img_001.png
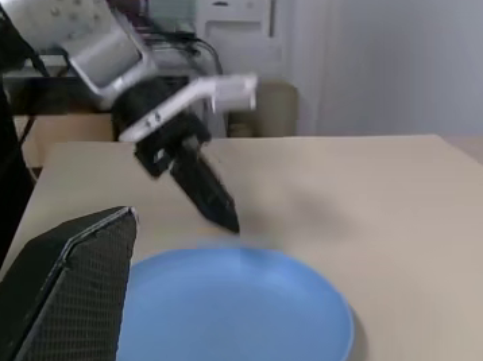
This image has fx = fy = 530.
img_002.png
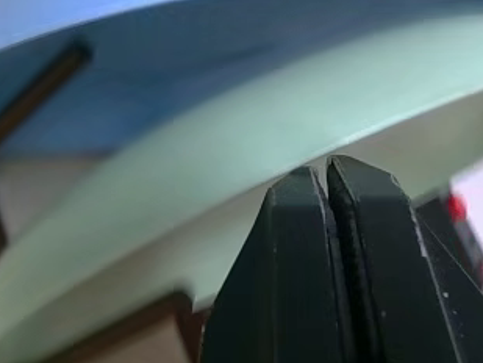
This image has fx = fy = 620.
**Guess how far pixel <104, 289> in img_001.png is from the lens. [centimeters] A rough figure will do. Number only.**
8

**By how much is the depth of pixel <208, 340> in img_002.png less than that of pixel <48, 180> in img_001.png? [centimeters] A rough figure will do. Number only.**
61

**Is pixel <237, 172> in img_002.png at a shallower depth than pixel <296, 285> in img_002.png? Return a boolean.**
false

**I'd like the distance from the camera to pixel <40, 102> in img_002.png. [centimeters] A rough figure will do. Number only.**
20

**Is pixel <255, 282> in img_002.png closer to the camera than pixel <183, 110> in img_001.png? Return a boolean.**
true

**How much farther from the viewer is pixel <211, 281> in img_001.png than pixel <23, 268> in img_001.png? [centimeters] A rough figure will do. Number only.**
38

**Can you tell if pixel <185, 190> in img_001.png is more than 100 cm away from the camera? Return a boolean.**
false

